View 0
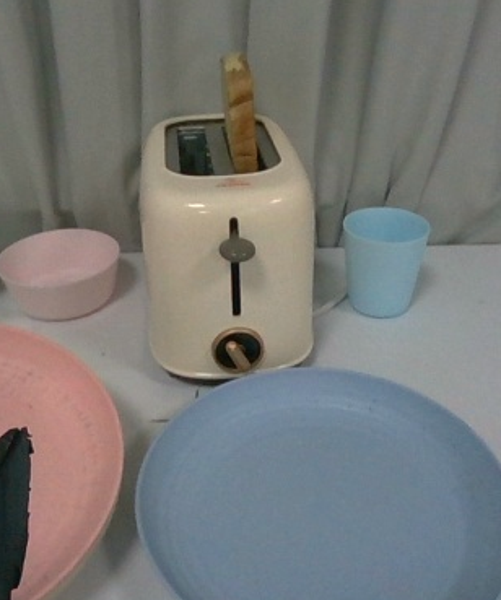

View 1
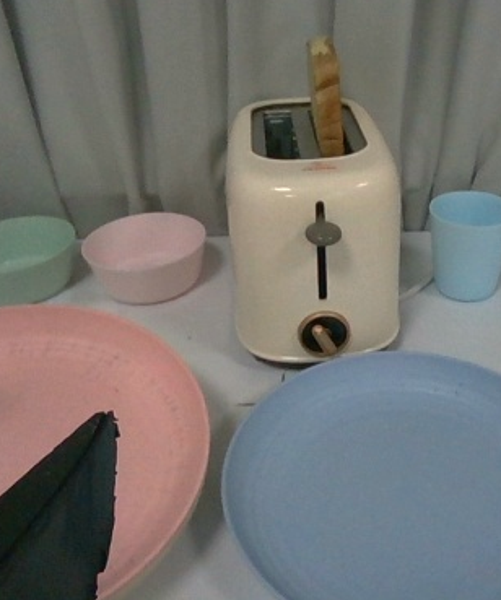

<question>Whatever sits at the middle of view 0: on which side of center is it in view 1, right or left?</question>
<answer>right</answer>
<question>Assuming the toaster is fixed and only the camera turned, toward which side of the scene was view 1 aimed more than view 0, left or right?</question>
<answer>left</answer>
